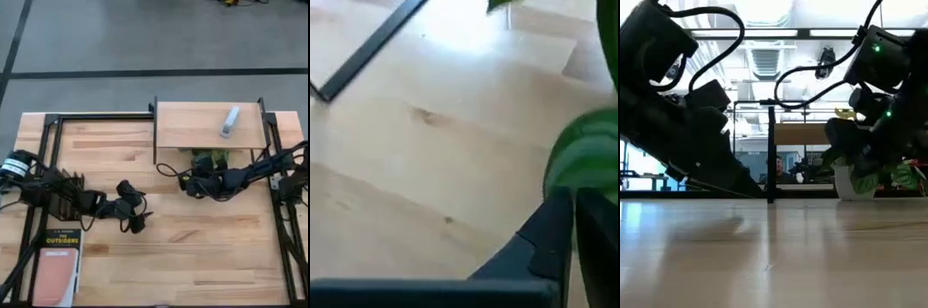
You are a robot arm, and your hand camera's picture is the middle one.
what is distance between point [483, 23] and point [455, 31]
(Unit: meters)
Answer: 0.018 m
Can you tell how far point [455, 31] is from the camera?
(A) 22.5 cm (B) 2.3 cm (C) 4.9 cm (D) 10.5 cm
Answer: A
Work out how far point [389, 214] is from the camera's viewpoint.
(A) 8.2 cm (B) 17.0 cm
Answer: B
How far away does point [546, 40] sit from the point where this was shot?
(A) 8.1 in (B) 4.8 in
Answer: A
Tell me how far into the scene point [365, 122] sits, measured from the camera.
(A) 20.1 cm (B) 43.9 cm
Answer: A
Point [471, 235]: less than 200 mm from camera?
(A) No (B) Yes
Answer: B
